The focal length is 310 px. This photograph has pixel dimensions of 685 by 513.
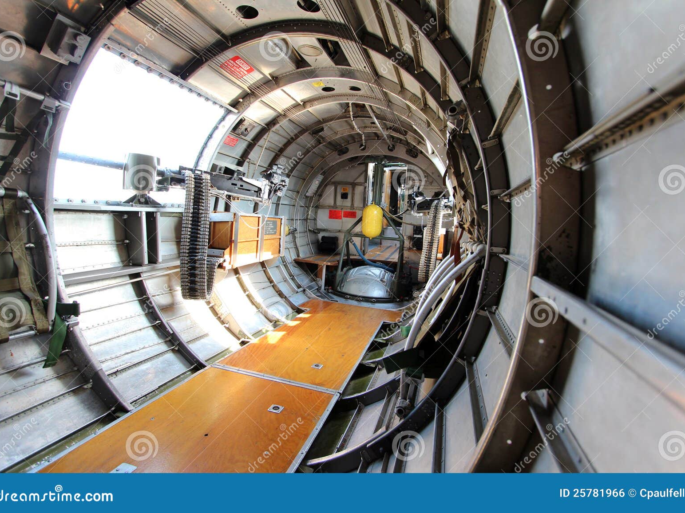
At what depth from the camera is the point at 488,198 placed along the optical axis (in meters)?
2.72

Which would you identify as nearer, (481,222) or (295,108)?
(481,222)

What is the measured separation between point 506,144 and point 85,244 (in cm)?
600

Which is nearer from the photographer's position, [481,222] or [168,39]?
[481,222]

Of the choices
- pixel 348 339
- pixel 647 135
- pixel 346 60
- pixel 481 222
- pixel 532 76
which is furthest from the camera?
pixel 348 339

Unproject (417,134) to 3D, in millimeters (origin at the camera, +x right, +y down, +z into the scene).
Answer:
(1997, -3283, 8274)

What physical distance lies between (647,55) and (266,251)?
23.6ft

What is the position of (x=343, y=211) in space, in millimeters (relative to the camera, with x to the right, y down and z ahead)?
(55, -1871, 12867)

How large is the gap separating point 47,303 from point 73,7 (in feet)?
11.6

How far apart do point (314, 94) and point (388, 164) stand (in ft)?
20.7

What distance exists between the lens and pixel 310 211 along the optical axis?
12.5 m

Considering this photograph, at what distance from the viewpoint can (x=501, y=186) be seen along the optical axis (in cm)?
266

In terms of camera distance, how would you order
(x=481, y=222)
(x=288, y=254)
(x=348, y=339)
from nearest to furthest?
(x=481, y=222)
(x=348, y=339)
(x=288, y=254)

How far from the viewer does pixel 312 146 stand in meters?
10.2

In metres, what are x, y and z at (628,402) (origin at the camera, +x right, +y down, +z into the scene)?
(0.96, 0.49, 1.04)

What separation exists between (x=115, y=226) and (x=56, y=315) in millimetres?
1947

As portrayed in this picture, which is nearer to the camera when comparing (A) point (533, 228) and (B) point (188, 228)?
(A) point (533, 228)

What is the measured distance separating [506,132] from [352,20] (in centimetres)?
299

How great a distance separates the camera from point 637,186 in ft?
3.57

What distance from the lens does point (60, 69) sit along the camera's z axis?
12.7 ft

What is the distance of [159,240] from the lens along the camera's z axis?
5853mm

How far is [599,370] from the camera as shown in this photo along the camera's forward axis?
1204 mm

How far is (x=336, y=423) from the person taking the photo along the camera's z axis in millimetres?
4309
